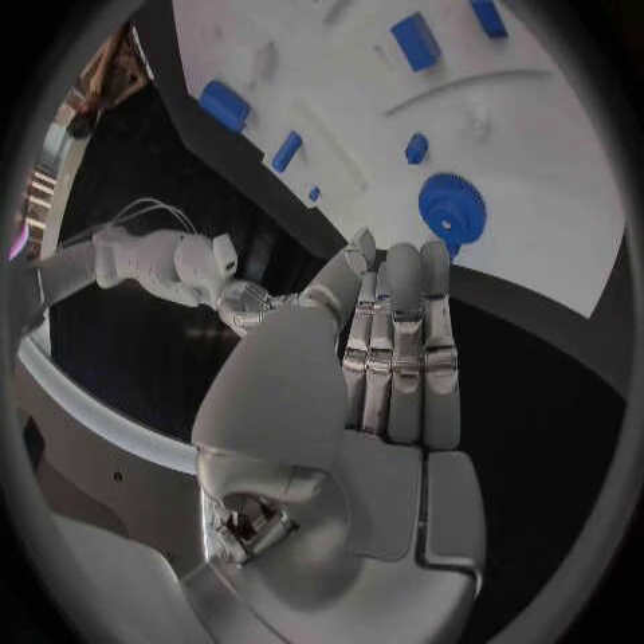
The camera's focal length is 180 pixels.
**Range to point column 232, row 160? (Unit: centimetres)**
33.4 cm

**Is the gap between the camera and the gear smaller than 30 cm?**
Yes

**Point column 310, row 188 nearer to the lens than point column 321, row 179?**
No

